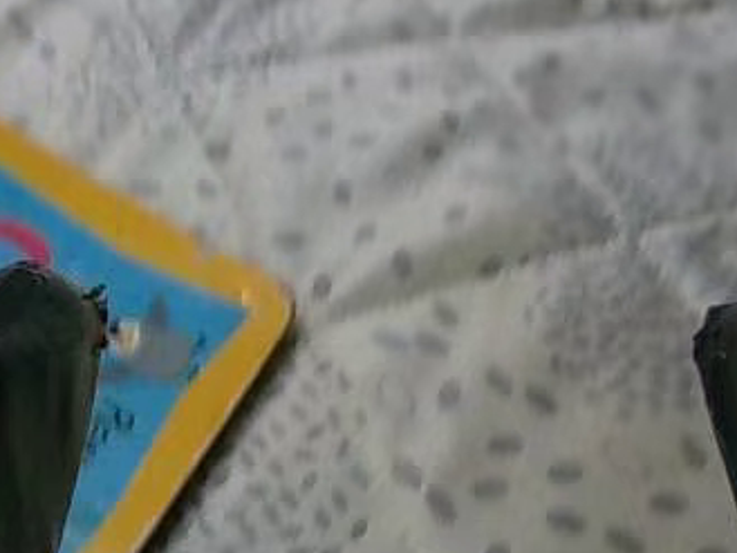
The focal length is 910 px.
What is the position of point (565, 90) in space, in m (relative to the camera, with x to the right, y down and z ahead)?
(0.063, -0.060, 0.298)

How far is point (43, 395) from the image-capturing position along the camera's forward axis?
0.266 ft

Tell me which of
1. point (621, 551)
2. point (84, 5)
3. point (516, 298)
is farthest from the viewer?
point (84, 5)

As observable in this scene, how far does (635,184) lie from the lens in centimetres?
27.2

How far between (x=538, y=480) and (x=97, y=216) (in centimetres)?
11.9

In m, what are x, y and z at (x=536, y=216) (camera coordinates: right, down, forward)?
(0.046, -0.017, 0.256)

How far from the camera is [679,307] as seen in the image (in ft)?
0.79

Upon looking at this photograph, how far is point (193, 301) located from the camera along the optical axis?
20.9cm

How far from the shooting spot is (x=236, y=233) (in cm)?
23.5

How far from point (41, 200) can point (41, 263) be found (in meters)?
0.02

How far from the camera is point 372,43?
0.982 ft

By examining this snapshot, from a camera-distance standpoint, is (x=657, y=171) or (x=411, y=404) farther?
(x=657, y=171)

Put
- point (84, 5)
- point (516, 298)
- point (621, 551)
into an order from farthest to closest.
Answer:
point (84, 5)
point (516, 298)
point (621, 551)

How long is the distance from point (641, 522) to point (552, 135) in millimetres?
127

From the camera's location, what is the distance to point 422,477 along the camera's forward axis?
0.646ft

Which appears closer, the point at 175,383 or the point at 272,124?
the point at 175,383

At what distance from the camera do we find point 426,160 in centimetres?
26.5

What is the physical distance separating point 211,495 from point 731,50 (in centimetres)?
25.0

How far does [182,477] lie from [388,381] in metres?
0.05

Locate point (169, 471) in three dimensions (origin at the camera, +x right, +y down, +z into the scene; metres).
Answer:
(-0.041, 0.040, 0.183)

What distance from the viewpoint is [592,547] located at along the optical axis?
0.19 m

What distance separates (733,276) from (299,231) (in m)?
0.12
